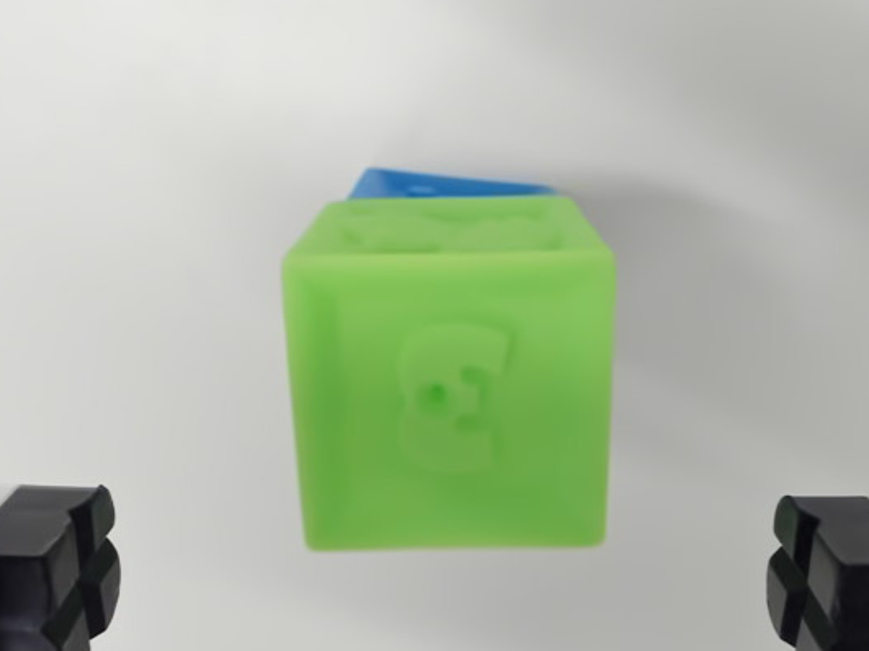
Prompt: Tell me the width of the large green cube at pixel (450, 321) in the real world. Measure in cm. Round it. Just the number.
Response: 5

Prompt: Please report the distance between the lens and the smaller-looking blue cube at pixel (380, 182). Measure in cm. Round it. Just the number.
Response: 22

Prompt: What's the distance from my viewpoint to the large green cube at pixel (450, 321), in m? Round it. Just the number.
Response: 0.14

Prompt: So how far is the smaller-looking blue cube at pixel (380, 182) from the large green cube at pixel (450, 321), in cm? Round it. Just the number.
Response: 9

